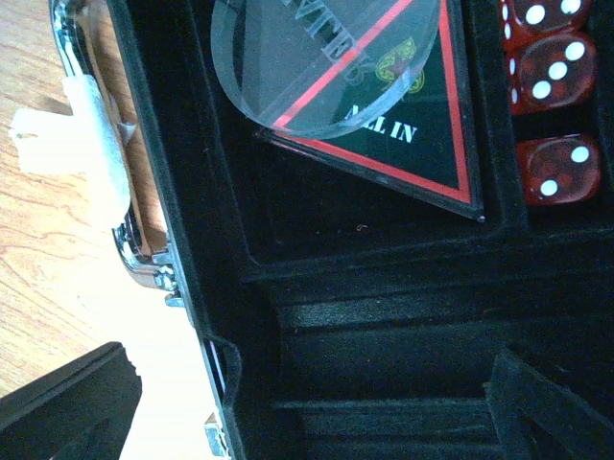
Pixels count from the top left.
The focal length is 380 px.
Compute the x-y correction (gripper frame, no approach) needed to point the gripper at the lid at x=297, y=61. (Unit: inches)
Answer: left: 0.2, up: 2.7
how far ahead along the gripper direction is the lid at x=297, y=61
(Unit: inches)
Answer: 1.5
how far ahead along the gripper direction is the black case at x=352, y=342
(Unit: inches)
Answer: 1.0
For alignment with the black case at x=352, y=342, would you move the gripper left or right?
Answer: right
